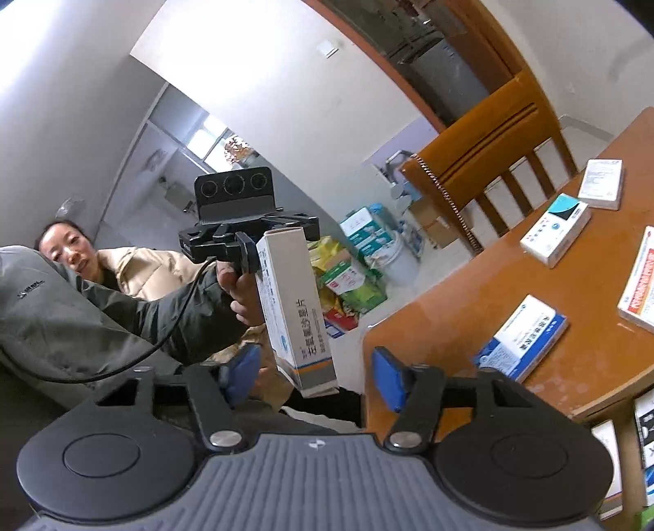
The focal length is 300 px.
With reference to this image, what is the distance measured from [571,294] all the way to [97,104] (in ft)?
10.070

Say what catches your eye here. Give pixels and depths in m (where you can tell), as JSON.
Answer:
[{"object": "small white box", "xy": [603, 184]}, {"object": "blue-white box", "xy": [520, 343], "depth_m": 0.301}, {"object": "dark sleeve", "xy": [122, 314], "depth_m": 0.422}, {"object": "seated person", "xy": [135, 265]}, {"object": "wooden table", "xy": [450, 323], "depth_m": 0.439}, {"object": "teal-cornered box", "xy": [555, 228], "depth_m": 0.335}]

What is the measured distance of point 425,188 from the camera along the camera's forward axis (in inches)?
24.23

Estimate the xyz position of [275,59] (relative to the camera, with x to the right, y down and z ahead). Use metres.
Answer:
(-0.250, -1.293, 1.445)

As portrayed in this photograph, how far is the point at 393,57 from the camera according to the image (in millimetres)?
2241

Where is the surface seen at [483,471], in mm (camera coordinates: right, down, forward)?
(30, 35, 40)

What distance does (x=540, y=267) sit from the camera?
0.352 metres

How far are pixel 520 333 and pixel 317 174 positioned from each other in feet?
5.626

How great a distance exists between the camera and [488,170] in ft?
1.869

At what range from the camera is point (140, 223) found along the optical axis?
3218mm

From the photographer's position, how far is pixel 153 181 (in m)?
2.923

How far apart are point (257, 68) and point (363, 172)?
0.944 meters

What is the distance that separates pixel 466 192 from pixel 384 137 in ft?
3.967

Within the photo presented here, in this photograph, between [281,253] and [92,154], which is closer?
[281,253]

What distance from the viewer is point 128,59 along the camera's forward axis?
1.642 metres

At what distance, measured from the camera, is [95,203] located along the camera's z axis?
2824mm

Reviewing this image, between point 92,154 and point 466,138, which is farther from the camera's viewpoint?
point 92,154

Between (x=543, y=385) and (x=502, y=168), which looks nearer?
(x=543, y=385)
